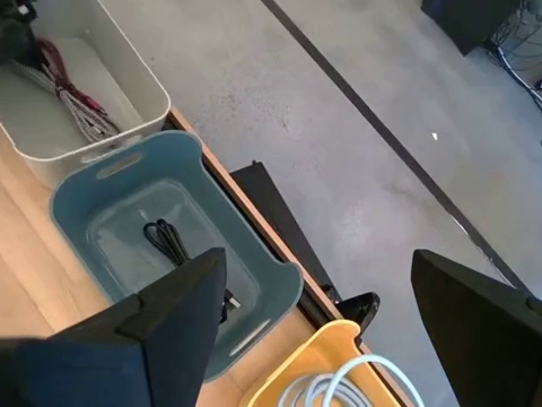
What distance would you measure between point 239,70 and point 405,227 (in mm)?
1018

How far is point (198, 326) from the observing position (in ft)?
0.272

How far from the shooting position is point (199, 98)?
1.516 meters

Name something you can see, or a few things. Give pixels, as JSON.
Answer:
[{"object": "black cable", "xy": [165, 240]}]

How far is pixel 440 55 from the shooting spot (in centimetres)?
222.8

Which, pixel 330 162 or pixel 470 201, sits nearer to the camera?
pixel 330 162

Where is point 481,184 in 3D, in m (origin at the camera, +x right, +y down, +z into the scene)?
(1.113, -0.099, 1.876)

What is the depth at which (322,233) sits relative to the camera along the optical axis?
57.15 inches

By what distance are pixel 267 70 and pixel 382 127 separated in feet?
2.055

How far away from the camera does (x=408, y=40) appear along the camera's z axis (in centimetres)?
216.8

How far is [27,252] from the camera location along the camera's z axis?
0.346 meters

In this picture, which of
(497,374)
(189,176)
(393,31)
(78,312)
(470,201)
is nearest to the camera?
(497,374)

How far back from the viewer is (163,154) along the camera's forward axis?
367 millimetres

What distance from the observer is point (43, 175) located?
340mm

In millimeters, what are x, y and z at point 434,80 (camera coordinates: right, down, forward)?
(952, -714, 2081)

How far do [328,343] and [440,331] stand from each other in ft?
1.000

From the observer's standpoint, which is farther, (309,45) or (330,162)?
(309,45)
